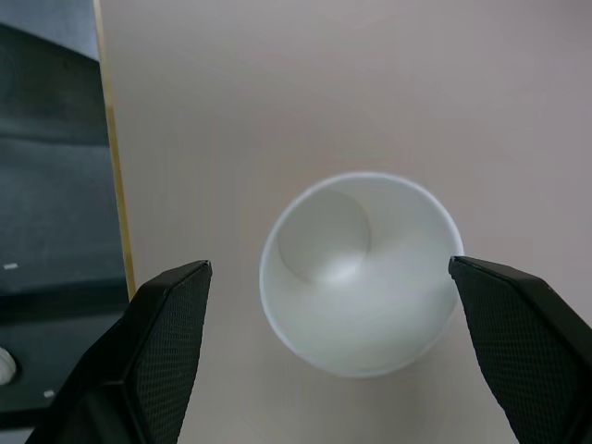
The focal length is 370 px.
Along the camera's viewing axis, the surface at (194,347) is 3.4 inches out.
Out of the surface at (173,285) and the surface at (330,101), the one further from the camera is the surface at (330,101).
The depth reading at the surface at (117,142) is 7.6 inches.
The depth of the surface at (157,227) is 7.9 inches.
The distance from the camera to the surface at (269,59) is 7.6 inches.
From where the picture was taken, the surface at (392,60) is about 7.9 inches away.
